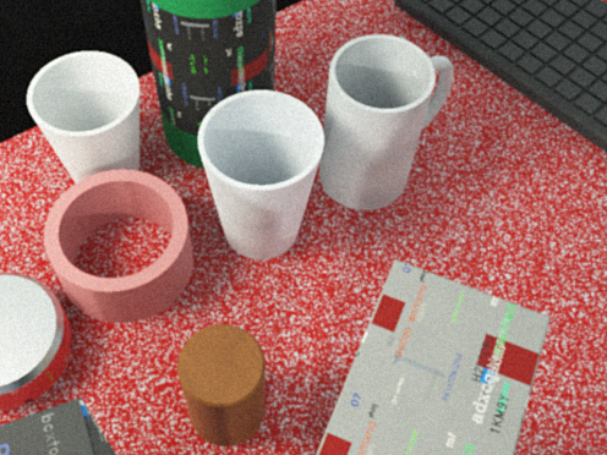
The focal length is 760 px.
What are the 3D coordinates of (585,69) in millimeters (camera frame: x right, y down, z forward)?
(230, -130, 635)

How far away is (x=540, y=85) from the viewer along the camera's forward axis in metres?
0.625

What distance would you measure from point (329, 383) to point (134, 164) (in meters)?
0.216

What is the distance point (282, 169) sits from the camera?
0.538 m

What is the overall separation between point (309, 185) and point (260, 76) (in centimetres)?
9.3

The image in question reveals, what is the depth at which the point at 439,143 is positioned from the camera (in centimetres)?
60.7

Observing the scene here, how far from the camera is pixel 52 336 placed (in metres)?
0.469

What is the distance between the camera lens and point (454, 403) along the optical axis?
10.82 inches

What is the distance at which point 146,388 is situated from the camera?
0.491m

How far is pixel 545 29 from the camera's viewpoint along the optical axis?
65.4 cm

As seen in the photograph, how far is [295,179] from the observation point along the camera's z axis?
1.488 feet

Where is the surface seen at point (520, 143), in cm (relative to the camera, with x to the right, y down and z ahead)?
(17.1, -6.6, 61.1)
